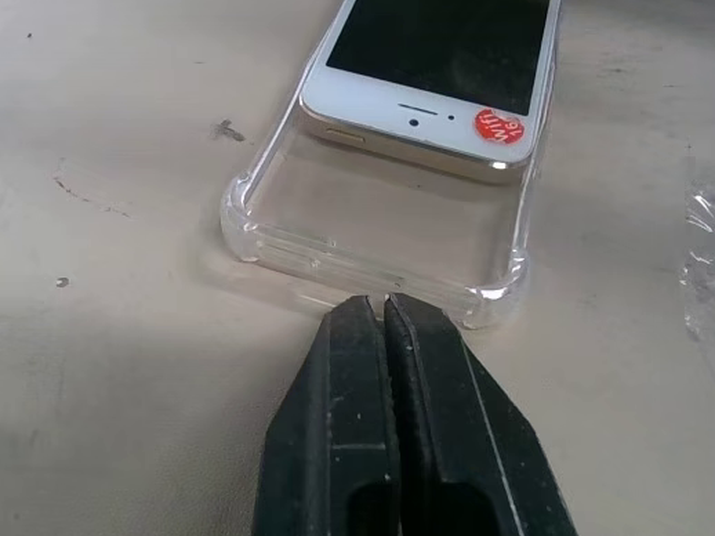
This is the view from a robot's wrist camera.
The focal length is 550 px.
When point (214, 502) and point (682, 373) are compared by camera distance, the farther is point (682, 373).
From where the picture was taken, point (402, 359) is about 7.1 centimetres away.
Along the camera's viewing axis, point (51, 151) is 12.2 centimetres out.
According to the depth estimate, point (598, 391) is 10.2 centimetres from the camera.
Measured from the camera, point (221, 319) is 10.3 centimetres away.
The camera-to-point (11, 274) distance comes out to 10.5 centimetres.
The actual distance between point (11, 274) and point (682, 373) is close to 13.3 centimetres.
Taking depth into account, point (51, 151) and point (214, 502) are 8.8 centimetres apart.
